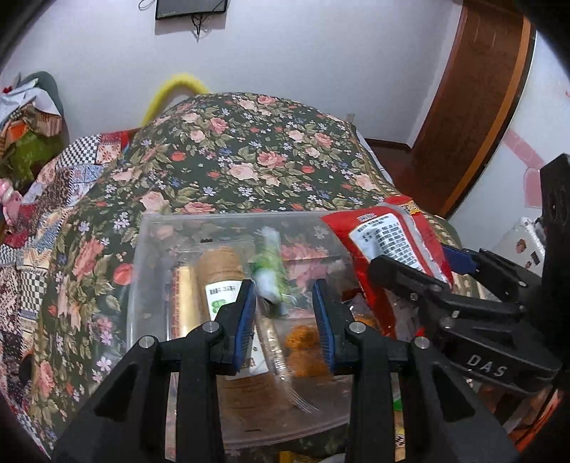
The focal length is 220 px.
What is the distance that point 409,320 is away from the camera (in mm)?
110

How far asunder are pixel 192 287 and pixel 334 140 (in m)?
0.511

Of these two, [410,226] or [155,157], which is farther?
[155,157]

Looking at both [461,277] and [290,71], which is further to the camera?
[290,71]

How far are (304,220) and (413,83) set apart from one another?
2.136 meters

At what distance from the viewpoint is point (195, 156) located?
1.266 ft

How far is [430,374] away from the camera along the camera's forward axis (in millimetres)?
46

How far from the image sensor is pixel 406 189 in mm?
1545

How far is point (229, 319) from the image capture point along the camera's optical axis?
83 millimetres

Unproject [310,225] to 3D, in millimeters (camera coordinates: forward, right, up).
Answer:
(184, 21, 4)

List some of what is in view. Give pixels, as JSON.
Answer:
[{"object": "small green pea packet", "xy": [273, 265]}, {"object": "clear plastic bin", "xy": [150, 256]}]

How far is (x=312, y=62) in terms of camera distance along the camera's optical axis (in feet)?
3.765

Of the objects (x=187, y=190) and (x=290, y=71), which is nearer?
(x=187, y=190)

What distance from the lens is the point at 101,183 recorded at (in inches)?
12.03

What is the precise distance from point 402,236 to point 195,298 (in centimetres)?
15.1

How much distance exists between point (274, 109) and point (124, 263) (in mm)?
547

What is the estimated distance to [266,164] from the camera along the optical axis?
0.424 meters

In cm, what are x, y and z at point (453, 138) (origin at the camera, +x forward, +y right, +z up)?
(138.9, 148.9, 81.9)
